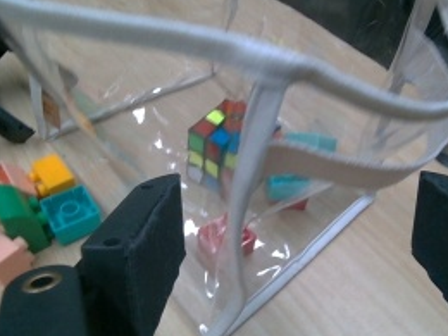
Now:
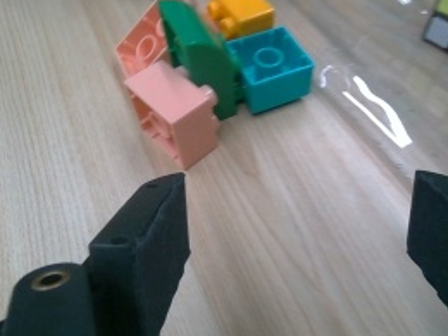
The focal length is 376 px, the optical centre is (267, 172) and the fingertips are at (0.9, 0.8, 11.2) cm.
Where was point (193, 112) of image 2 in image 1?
[9, 257]
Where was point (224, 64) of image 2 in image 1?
[33, 222]
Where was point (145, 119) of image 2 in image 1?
out of view
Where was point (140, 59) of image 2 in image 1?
out of view
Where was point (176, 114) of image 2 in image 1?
out of view
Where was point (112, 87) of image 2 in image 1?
out of view
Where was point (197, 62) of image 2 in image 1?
[10, 226]
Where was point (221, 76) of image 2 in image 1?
[31, 229]
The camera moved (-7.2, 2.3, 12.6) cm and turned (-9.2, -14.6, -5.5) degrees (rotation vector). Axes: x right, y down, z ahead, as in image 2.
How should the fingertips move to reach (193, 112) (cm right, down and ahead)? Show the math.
Same point in image 1: (9, 257)
Lens distortion: too large to triangulate
Depth by eye ≈ 14.3 cm
Right of the camera = (x - centre x) * depth / focal length = (193 - 267) * 14.3 / 376 = -2.8 cm
Down from the camera = (y - centre y) * depth / focal length = (112 - 172) * 14.3 / 376 = -2.3 cm
Offset = (right, down, depth) - fingertips = (-2.8, -2.3, 14.3) - (0.9, 0.8, 11.2) = (-3.7, -3.1, 3.1) cm
If I closed now, would that point be between the fingertips? no
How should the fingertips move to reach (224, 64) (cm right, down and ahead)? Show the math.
Same point in image 1: (33, 222)
Lens distortion: small
Corrected for the turn = (33, 222) rotated by (9.2, 14.6, 5.5) degrees = (150, 143)
Parallax in y = 143 - 64 = 79 px
Pixels from centre = 143 - 172 = -29 px
Depth = (focal length * move down - pixels from centre * move ahead) / parallax = (376 * 2.3 - (-29) * 12.6) / 79 = (864.8 - (-365.4)) / 79 = 1230.2 / 79 = 15.6 cm
Right of the camera = (x - centre x) * depth / focal length = (224 - 267) * 15.6 / 376 = -1.8 cm
Down from the camera = (y - centre y) * depth / focal length = (64 - 172) * 15.6 / 376 = -4.5 cm
Offset = (right, down, depth) - fingertips = (-1.8, -4.5, 15.6) - (0.9, 0.8, 11.2) = (-2.7, -5.3, 4.4) cm
If I closed now, would that point be between the fingertips? no
